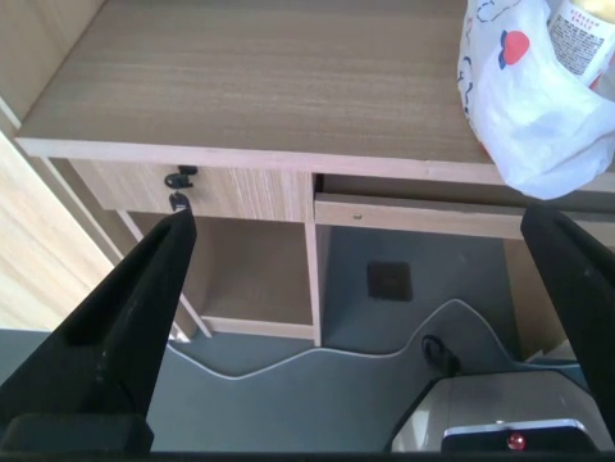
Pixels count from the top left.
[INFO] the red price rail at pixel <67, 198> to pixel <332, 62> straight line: not in view
